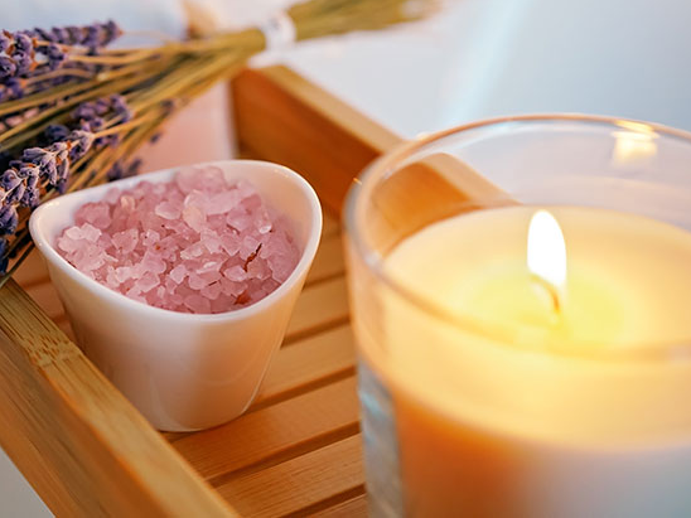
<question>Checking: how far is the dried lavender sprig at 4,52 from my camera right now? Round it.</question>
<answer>Depth: 51 cm.</answer>
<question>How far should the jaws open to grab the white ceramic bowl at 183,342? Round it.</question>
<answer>I'd put it at 7 cm.</answer>
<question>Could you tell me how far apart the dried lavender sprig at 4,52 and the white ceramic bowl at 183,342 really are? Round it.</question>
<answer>approx 11 cm</answer>
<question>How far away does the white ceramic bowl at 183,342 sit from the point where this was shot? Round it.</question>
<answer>About 46 cm from the camera.</answer>
